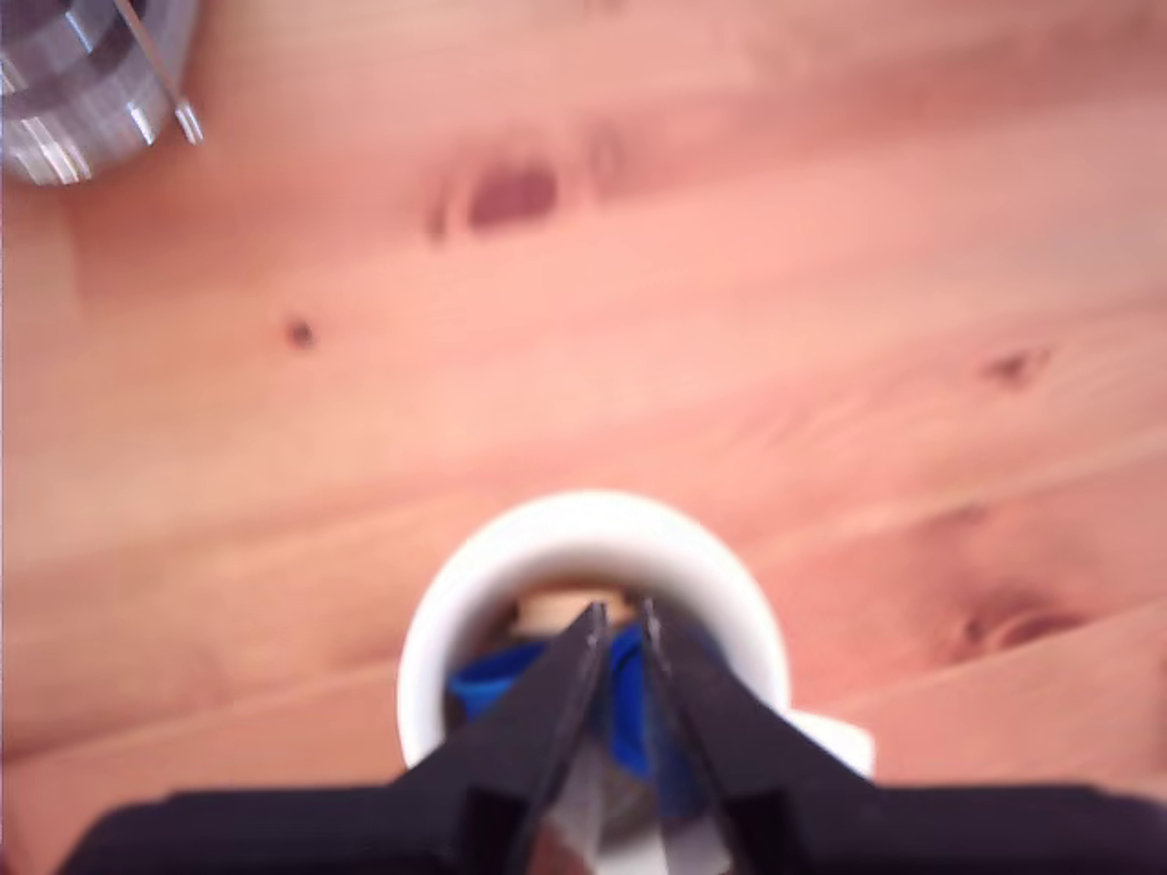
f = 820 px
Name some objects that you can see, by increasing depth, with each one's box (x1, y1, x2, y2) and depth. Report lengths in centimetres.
1. white mug: [398, 490, 873, 875]; 19.1 cm
2. silver metal object: [0, 0, 202, 184]; 27.5 cm

